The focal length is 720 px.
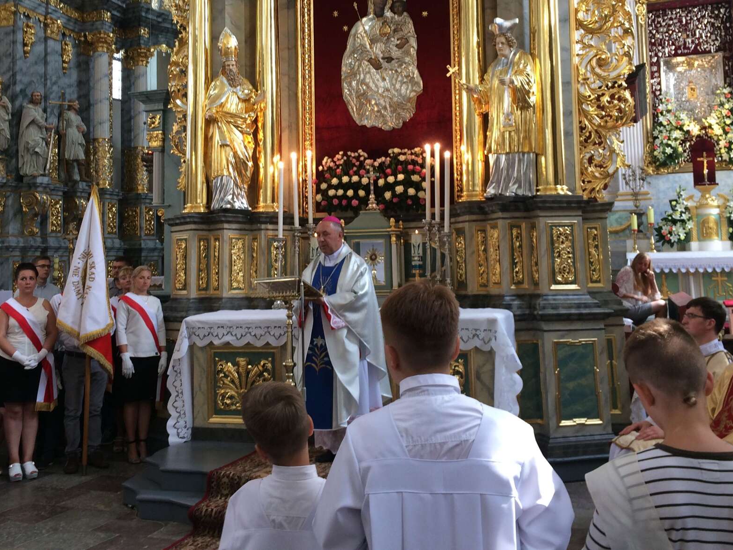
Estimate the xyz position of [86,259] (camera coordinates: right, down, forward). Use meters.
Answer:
(-2.57, -0.14, 6.45)

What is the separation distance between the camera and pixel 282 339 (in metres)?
6.40

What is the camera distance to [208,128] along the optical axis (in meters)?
7.27

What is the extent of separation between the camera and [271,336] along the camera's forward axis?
641 cm

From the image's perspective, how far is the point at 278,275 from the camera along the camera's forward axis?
7484 millimetres

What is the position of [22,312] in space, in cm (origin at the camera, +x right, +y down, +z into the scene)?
(-306, 34, 625)

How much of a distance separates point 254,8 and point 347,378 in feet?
14.7

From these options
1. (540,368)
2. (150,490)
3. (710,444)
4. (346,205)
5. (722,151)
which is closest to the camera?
(710,444)

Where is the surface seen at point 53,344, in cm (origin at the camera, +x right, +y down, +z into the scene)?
(-287, 64, 643)

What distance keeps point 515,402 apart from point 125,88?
17.3 metres

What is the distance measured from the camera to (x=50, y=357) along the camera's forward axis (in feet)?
21.0

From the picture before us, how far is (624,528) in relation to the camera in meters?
1.76

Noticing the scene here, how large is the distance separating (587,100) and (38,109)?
499 inches

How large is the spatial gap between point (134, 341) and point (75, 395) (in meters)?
0.72

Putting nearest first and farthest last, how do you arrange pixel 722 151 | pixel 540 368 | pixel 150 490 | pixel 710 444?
pixel 710 444 < pixel 150 490 < pixel 540 368 < pixel 722 151

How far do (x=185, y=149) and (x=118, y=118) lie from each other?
1334 cm

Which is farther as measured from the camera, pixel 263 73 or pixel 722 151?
pixel 722 151

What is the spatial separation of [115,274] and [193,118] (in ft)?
5.95

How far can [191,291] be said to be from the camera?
7.27 meters

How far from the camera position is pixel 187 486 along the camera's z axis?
5.39 metres

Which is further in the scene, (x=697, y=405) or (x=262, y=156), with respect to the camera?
(x=262, y=156)

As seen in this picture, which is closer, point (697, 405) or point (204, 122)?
point (697, 405)

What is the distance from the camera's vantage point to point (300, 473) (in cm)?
233
